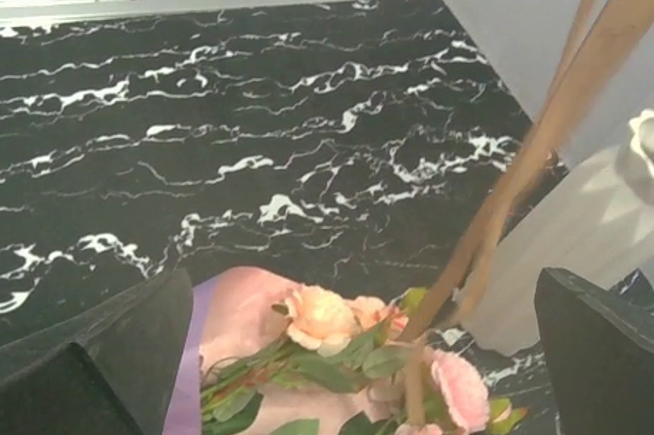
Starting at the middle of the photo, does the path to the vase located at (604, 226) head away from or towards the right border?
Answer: towards
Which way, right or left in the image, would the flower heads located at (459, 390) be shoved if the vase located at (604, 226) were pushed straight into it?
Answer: left
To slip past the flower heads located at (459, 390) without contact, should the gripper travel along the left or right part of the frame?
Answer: left
